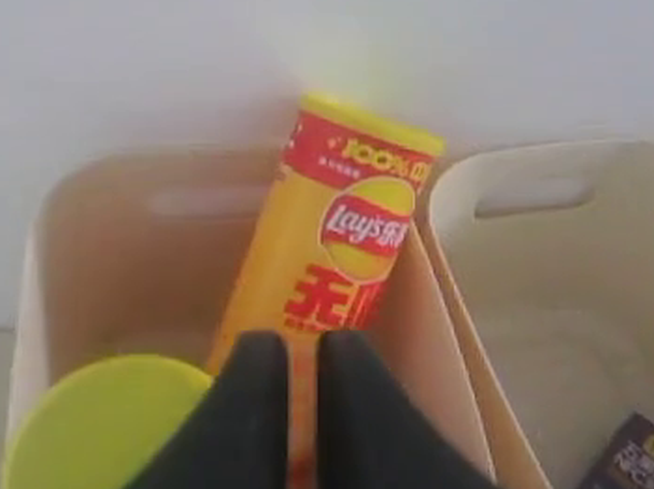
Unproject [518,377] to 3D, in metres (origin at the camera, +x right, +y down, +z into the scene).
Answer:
(0.112, 0.077, 0.547)

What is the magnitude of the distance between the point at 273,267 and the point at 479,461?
0.389 feet

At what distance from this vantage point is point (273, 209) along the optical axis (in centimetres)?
41.1

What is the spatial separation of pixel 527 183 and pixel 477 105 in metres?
0.061

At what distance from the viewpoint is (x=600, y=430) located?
0.533 metres

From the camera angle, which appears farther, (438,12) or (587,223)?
(587,223)

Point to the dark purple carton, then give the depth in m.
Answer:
[641, 486], 0.467 m

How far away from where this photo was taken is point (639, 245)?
1.770 feet

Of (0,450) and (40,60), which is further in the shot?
(0,450)

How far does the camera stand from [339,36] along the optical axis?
0.428 meters

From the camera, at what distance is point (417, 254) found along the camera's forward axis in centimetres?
44.0

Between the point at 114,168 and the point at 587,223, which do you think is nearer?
the point at 114,168

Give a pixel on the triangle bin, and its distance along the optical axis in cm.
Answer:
(114, 245), 48.9 cm

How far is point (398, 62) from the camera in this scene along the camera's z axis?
0.449 meters

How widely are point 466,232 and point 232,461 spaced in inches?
17.08

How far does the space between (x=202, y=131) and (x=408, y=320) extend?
140 mm

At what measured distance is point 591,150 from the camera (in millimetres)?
513

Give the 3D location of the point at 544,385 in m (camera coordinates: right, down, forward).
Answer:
(0.127, 0.082, 0.549)

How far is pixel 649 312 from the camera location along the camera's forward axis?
1.808ft
